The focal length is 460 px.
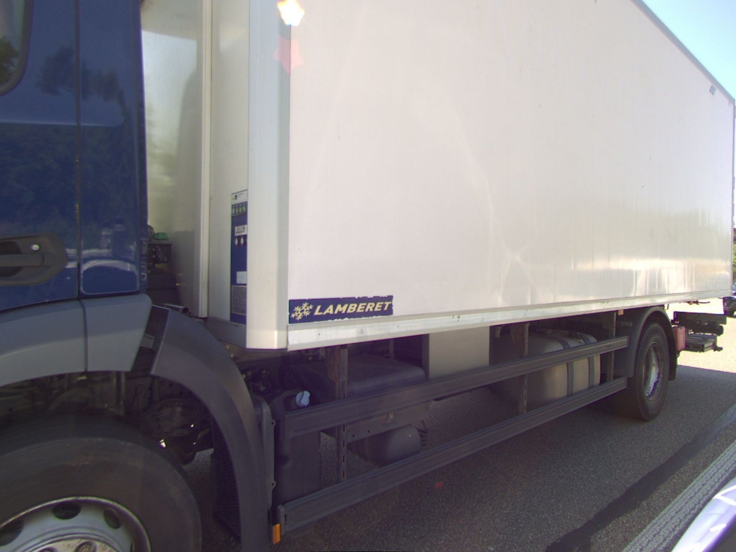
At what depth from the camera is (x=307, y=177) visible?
190 cm

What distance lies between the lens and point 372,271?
213 centimetres

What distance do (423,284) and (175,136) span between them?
50.7 inches

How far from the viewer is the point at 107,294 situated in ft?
4.95

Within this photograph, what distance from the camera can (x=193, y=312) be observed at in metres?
2.42

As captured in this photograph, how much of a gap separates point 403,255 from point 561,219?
1.61m

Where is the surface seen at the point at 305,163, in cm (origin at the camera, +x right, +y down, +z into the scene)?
(-24, -42, 174)

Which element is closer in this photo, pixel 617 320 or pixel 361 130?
pixel 361 130

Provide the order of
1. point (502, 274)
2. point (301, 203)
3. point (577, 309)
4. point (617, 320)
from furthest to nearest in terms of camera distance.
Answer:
point (617, 320), point (577, 309), point (502, 274), point (301, 203)

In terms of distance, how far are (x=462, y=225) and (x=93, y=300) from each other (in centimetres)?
185

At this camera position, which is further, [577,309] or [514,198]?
[577,309]

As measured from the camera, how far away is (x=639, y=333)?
14.6 feet

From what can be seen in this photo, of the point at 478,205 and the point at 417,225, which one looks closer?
the point at 417,225

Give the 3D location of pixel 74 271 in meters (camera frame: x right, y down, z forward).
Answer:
(-0.94, -0.01, 1.45)

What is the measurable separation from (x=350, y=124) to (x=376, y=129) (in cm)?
13

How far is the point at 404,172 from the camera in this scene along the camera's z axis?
210 cm

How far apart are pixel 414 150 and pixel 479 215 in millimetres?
673

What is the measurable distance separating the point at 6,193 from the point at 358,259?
4.17ft

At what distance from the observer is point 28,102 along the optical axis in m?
1.41

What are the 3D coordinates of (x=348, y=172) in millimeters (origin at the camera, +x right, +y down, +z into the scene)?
(-81, -419, 1911)

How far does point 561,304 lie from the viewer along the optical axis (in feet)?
10.6

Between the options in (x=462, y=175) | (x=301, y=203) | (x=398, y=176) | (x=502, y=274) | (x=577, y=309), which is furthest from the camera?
(x=577, y=309)

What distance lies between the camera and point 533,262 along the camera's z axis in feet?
10.1
